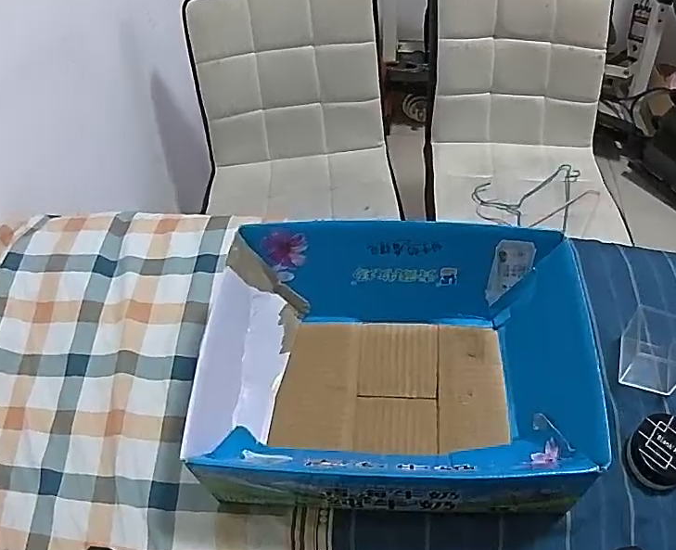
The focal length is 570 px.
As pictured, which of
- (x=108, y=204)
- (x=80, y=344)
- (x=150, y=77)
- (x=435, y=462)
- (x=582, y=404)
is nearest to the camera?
(x=582, y=404)

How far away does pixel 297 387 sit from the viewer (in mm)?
570

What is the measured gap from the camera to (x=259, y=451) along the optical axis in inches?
20.32

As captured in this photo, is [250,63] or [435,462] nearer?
[435,462]

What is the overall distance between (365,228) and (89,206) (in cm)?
71.2

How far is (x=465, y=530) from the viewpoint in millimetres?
464

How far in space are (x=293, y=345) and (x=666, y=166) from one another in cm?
166.3

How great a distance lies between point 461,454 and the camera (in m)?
0.502

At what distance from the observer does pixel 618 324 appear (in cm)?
59.7

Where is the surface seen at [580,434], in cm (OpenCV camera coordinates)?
(20.2, 12.7, 43.0)

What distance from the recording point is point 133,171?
4.004ft

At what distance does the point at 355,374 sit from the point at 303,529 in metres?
0.168

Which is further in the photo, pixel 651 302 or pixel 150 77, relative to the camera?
pixel 150 77

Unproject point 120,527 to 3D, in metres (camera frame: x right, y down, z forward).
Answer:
(-0.217, 0.237, 0.489)

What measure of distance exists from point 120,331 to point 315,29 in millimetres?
784

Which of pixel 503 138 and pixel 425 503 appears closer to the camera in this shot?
pixel 425 503

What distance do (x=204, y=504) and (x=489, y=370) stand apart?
314mm

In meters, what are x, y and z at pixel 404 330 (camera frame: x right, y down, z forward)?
(0.071, 0.059, 0.605)

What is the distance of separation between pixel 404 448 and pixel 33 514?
396 millimetres

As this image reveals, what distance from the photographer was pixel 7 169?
31.04 inches

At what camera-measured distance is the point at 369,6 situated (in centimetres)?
108.8

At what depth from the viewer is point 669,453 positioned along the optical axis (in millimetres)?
470

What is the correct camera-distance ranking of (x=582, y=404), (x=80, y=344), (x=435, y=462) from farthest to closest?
(x=80, y=344) > (x=435, y=462) > (x=582, y=404)
